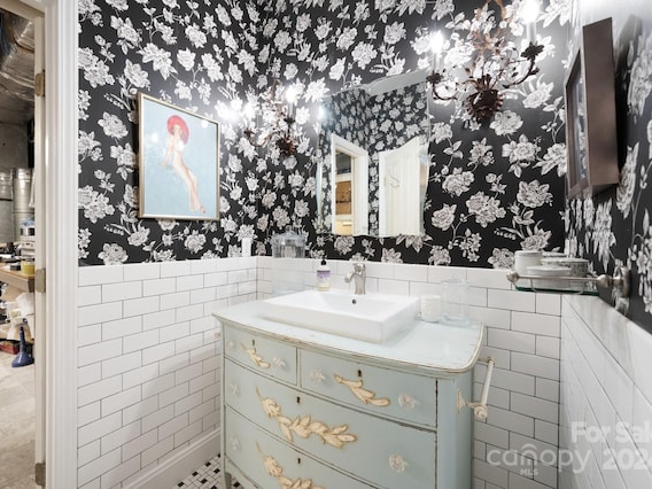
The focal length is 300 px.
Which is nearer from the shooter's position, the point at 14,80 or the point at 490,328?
the point at 490,328

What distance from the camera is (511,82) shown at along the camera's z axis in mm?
1359

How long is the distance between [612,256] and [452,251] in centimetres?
86

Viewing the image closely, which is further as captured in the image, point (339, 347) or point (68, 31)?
point (68, 31)

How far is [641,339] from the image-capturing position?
48 cm

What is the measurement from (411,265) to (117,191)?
1574mm

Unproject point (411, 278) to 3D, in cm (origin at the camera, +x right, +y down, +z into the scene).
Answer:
(46, 18, 162)

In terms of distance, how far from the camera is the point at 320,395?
1131 millimetres

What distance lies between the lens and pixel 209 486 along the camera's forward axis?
1.70m

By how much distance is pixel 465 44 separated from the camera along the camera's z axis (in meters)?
1.47

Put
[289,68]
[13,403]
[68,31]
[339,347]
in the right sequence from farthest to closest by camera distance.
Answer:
[13,403] → [289,68] → [68,31] → [339,347]

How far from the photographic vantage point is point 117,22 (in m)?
1.47

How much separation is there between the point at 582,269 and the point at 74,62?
2.05 meters

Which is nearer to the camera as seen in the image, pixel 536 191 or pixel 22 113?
pixel 536 191

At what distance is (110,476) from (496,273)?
6.95 feet

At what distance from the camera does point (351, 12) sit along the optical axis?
5.93 ft

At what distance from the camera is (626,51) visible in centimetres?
58

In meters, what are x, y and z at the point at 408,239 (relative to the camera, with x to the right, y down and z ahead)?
(0.45, -0.03, 1.65)

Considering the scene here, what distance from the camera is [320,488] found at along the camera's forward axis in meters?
1.13

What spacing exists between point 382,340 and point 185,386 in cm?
137

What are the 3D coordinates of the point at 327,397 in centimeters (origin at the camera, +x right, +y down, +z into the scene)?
(1, 58, 111)

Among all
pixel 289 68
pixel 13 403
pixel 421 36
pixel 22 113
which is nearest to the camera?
pixel 421 36

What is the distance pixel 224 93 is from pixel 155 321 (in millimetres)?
1526
